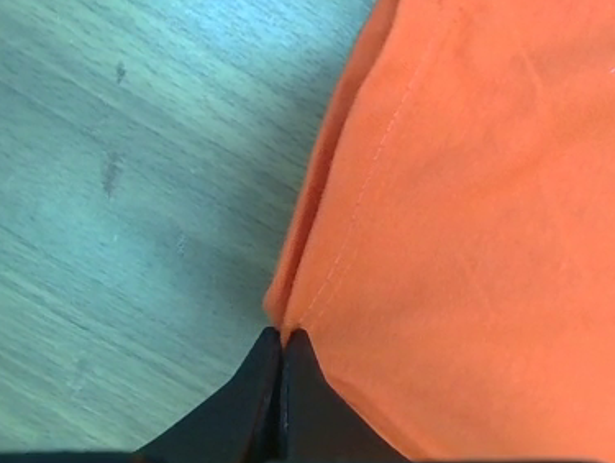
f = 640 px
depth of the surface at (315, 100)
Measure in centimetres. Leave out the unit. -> 17.3
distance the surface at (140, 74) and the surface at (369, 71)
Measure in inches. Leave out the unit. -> 2.4
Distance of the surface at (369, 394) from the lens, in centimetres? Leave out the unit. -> 18.5
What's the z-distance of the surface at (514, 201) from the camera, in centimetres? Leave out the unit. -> 17.7
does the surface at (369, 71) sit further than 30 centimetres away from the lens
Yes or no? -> No
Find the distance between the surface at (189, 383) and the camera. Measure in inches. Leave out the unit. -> 7.4
